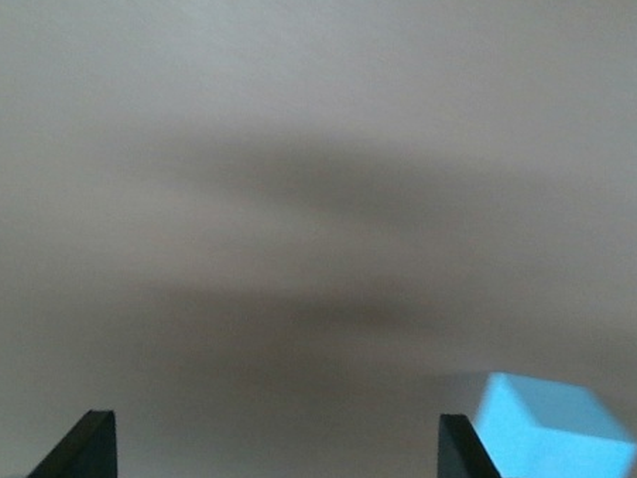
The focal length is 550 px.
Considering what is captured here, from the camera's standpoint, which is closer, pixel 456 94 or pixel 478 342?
pixel 456 94

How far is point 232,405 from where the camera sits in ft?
1.154

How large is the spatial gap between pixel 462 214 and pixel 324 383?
0.444 ft

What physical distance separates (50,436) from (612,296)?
0.365 meters

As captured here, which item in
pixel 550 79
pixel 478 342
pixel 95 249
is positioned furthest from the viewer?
pixel 478 342

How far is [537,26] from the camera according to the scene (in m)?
0.286

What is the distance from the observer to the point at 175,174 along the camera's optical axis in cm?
30.5

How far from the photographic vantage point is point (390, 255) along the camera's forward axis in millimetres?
321

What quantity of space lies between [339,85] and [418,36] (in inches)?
1.93

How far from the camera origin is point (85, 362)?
341 millimetres

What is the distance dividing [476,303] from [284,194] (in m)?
0.133

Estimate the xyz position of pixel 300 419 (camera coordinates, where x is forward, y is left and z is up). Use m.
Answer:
(0.356, 0.012, -0.115)

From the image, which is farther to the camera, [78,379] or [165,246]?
[78,379]

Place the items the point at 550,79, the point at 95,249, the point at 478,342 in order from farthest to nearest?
the point at 478,342 → the point at 95,249 → the point at 550,79

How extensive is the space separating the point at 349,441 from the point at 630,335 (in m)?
0.189

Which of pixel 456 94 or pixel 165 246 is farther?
pixel 165 246

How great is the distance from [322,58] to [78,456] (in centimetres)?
22.6

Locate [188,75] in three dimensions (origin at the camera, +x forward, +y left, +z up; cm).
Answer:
(29.0, 7.0, 8.8)

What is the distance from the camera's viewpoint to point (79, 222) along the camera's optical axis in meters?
0.312

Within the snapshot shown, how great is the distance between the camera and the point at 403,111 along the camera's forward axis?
0.298 metres

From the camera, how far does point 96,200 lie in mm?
308

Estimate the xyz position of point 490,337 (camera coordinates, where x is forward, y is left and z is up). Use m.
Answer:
(0.339, -0.106, -0.060)

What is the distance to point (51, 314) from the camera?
33.0 centimetres
